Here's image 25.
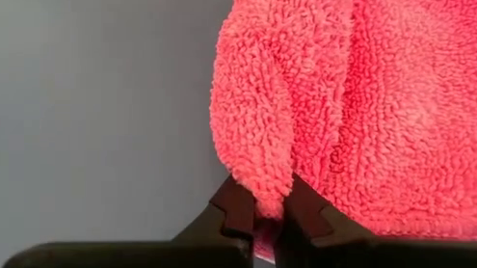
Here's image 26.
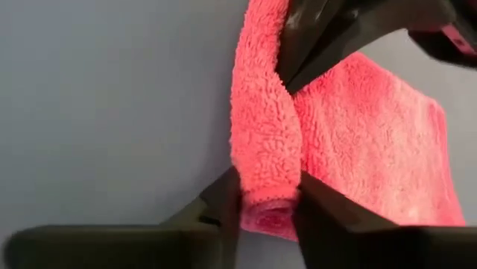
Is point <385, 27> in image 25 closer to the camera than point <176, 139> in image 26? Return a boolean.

false

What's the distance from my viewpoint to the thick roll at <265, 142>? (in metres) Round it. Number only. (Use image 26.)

0.10

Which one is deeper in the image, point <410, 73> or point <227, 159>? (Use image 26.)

point <410, 73>

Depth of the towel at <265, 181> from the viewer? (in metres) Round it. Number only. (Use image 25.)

0.08

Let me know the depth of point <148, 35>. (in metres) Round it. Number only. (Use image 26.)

0.13

